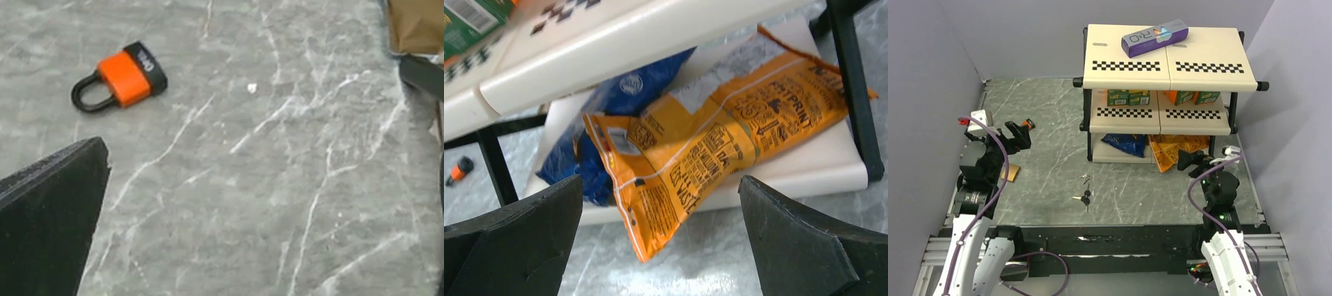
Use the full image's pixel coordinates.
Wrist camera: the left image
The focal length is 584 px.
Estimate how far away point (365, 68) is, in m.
0.568
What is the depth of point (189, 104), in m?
0.491
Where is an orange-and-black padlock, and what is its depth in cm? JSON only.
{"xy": [119, 79], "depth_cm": 46.4}
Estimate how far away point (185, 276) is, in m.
0.412
